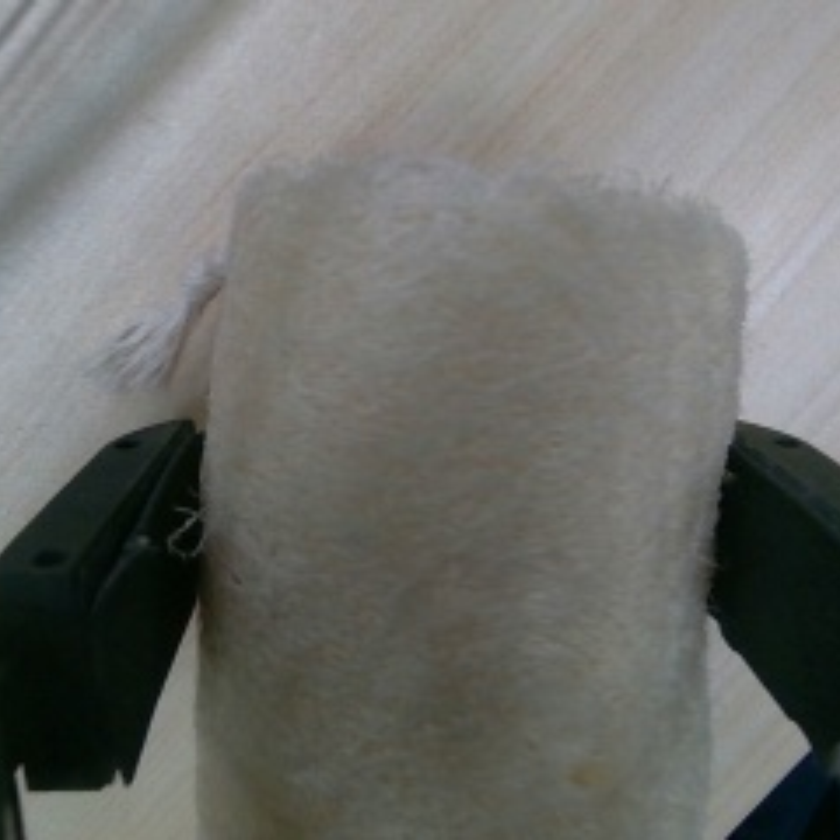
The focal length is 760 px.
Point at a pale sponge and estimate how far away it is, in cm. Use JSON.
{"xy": [474, 355], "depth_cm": 7.1}
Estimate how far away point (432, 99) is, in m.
0.11
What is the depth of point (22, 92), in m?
0.10
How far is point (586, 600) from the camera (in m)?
0.07
